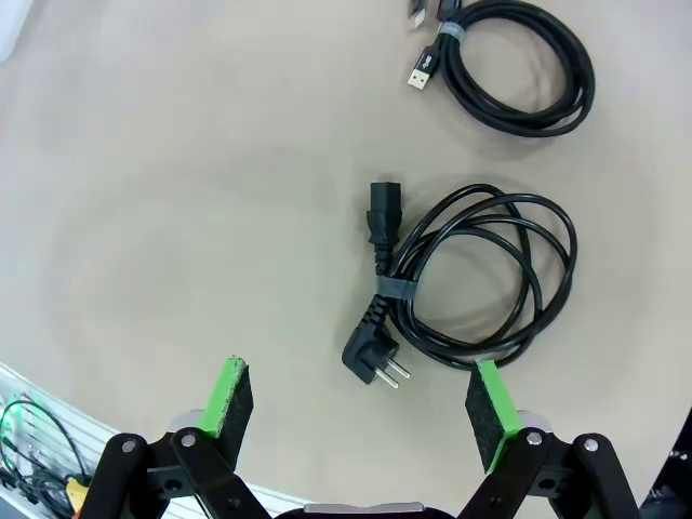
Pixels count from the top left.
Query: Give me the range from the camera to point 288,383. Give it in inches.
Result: About 11.6 inches.
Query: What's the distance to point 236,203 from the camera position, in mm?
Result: It's roughly 283 millimetres from the lens.
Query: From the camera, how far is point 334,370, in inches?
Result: It's 11.4 inches away.
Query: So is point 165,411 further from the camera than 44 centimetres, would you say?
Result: no
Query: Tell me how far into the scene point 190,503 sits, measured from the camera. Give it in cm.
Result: Somewhere near 48.7 centimetres.
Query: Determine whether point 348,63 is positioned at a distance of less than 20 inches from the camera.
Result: yes
